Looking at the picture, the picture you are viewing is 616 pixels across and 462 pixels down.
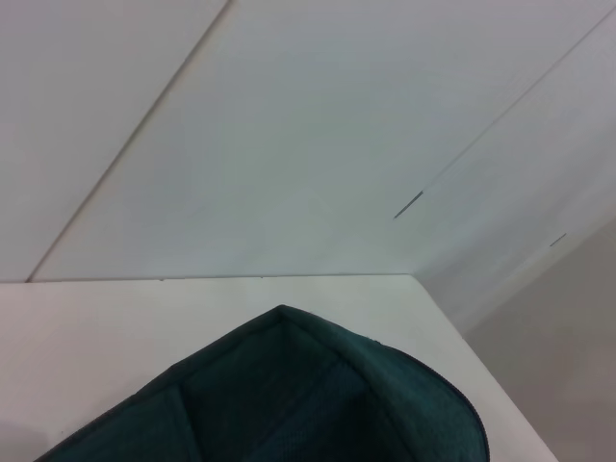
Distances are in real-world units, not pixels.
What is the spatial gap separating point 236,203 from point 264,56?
0.134 metres

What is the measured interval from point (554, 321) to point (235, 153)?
1.251m

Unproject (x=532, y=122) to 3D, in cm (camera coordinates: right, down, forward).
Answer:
(23.8, -11.5, 61.1)

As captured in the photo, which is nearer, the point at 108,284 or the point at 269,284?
the point at 108,284

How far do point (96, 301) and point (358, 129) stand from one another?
22.6 centimetres

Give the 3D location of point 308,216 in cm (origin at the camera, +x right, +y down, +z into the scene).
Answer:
(0.6, -1.5, 51.4)

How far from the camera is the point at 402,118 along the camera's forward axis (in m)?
0.463

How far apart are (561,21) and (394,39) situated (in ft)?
0.600

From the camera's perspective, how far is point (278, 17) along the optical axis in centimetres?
31.1

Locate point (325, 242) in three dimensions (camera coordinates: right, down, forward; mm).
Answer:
(24, 8, 580)

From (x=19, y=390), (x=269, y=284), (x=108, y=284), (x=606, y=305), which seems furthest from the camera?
(x=606, y=305)

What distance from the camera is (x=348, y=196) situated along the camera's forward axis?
524 mm

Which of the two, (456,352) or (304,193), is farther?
(456,352)

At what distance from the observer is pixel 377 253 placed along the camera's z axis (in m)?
0.690

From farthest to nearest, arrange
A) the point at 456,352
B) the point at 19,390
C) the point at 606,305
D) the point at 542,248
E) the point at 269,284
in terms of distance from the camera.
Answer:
the point at 606,305, the point at 542,248, the point at 456,352, the point at 269,284, the point at 19,390

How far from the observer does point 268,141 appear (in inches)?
15.50

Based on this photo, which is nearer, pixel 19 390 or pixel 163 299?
pixel 19 390

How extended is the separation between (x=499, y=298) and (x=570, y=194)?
0.506 m

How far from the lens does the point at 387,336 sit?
0.673 metres

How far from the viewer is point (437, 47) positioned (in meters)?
0.410

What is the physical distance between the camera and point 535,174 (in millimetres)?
757

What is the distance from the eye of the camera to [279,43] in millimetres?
326

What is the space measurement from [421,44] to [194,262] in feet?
0.780
